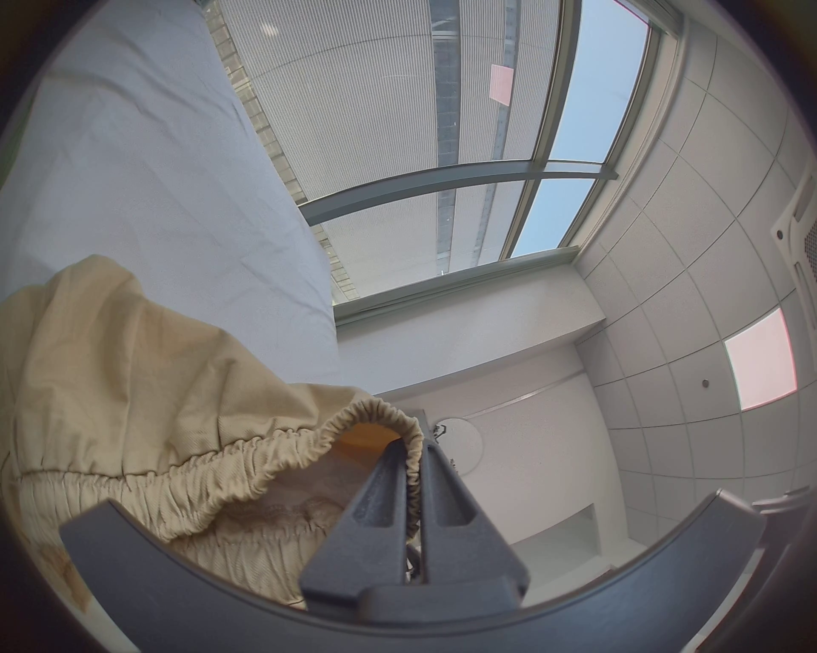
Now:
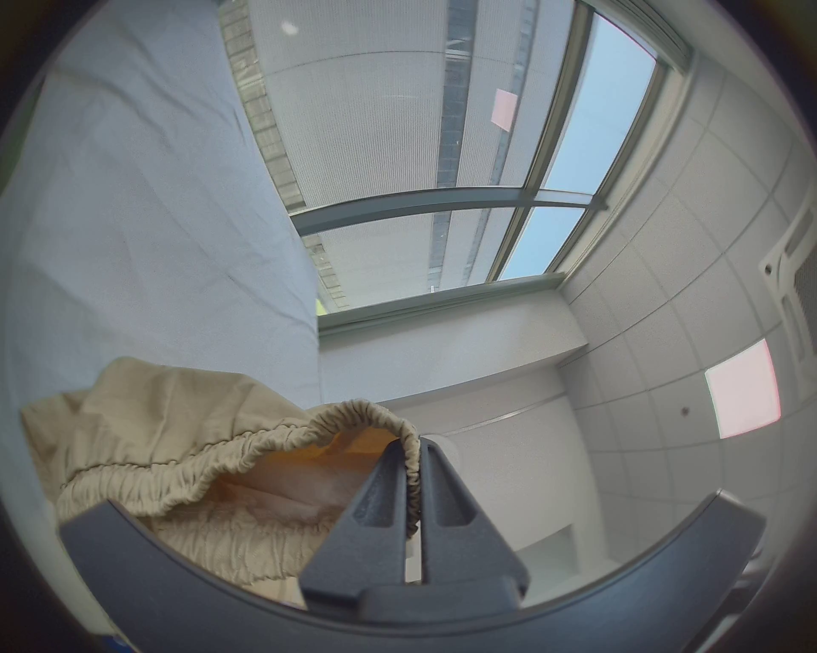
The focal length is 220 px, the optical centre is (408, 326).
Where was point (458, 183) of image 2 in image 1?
[461, 161]
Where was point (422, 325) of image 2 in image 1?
[438, 308]
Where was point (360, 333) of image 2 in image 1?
[375, 321]
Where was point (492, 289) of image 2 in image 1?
[506, 267]
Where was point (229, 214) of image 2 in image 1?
[237, 203]
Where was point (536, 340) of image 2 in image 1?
[553, 316]
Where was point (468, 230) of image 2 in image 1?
[474, 211]
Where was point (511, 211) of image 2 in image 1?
[520, 185]
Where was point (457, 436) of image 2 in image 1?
[478, 418]
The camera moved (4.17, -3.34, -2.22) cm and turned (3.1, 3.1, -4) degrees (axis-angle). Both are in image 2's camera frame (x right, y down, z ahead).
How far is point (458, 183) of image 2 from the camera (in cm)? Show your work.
Match in image 1: (461, 161)
Lens distortion: too large to triangulate
Depth ≈ 129.0 cm
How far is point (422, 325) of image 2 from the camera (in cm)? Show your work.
Match in image 1: (438, 308)
Lens distortion: small
With the camera's turn undone = (438, 308) rotated by (-3.1, -3.1, 4) degrees = (427, 322)
Parallax in x = 427 - 422 = 5 px, too small to triangulate
Depth ≈ 210.3 cm
